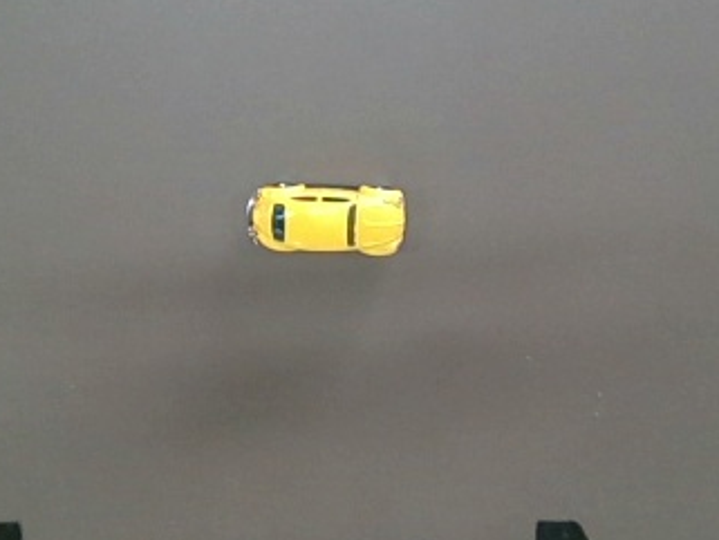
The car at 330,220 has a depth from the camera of 59.1 cm.
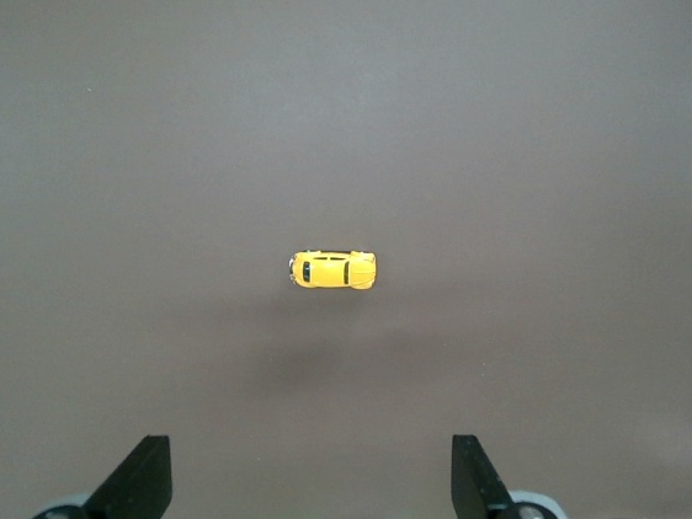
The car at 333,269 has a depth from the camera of 59.3 cm.
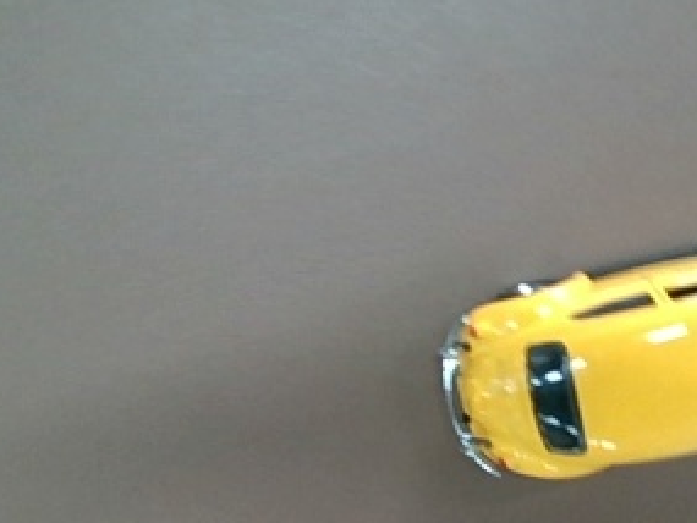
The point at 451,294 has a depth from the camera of 23.5 cm.
